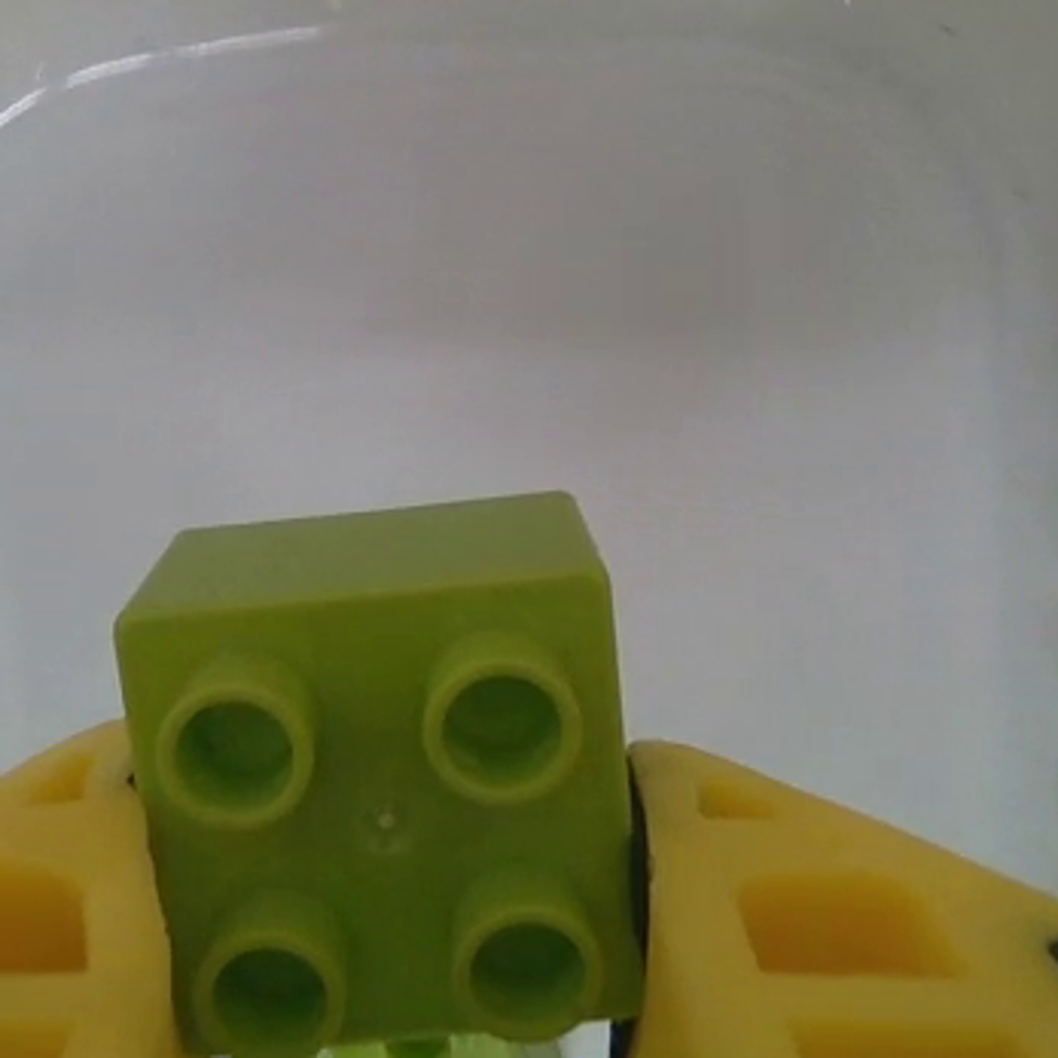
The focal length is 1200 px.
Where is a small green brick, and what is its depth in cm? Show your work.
Location: (370, 699)
Edges: (148, 809), (624, 761)
Apparent size = √((624 - 148)² + (809 - 761)²) = 478 px
True size ≈ 3.0 cm
Distance from the camera = focal length × true size / apparent size = 1200 × 3.0 / 478 = 7.5 cm
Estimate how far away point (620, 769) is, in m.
0.07
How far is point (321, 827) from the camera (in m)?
0.07
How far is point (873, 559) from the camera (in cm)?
13.3
